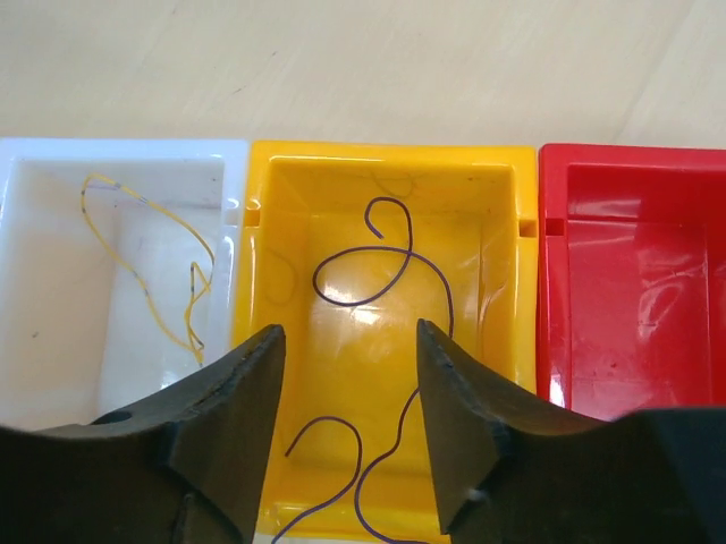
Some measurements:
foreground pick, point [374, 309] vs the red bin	The red bin
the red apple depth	No red apple in this image
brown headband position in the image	No brown headband visible
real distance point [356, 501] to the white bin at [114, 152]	19.6 cm
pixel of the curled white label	Not in frame
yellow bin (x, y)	[500, 282]
